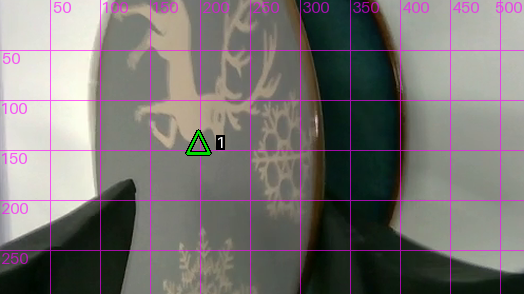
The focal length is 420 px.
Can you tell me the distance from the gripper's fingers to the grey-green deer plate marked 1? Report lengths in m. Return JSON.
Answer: {"result_m": 0.080}
